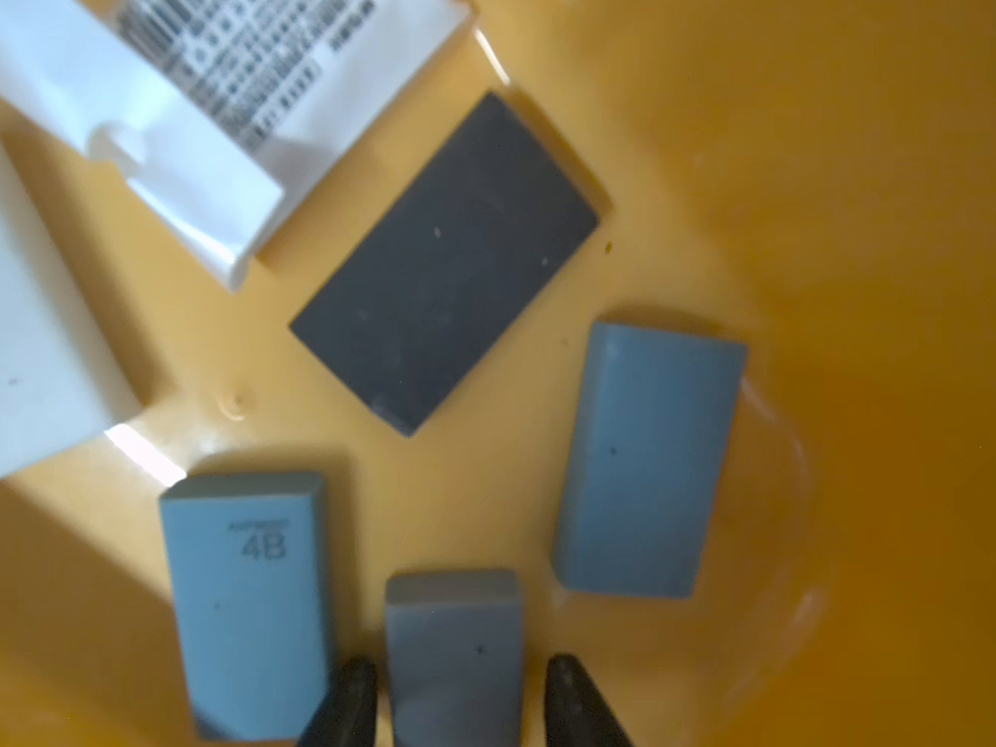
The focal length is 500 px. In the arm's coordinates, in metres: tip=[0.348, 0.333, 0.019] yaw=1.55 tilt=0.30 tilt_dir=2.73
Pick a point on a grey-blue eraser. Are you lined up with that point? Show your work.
Grey-blue eraser: pixel (453, 697)
Spot straight below the gripper: (450, 690)
Offset right in the picture ≈ -0.001 m
Offset up in the picture ≈ 0.004 m
Picture right, in the arm's axes = (cos(yaw), sin(yaw)) = (cos(1.55), sin(1.55)) = (0.021, 1.000)
Picture up, in the arm's axes = (-sin(yaw), cos(yaw)) = (-1.000, 0.021)
Move = offset right × picture right + offset up × picture up = -0.001 × (0.021, 1.000) + 0.004 × (-1.000, 0.021) = (-0.004, -0.001) m
Goal = tip + move = (0.348, 0.333) + (-0.004, -0.001) = (0.344, 0.332) m
Distance to move = √((-0.004)² + (-0.001)²) = 0.004 m
Lined up (within 0.02 m)? 0.004 < 0.02, so yes
